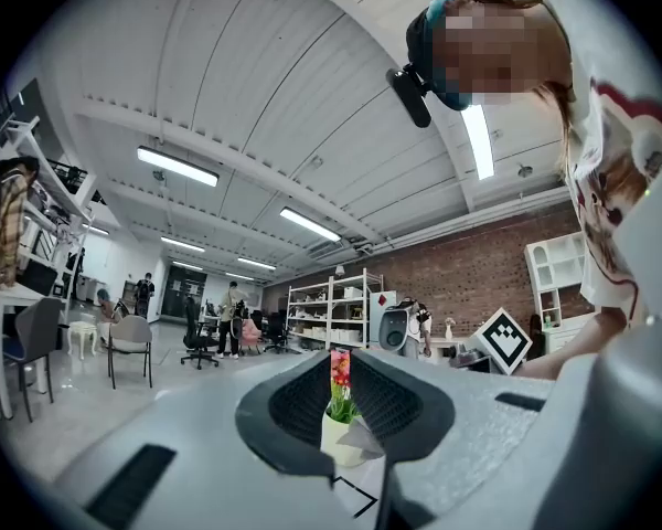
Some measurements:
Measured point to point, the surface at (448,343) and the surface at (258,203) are 3.9 m apart.
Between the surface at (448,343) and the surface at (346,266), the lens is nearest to the surface at (448,343).
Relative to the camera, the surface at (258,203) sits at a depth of 2.9 m.
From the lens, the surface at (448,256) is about 2.7 m away.
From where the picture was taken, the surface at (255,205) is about 3.0 m away.
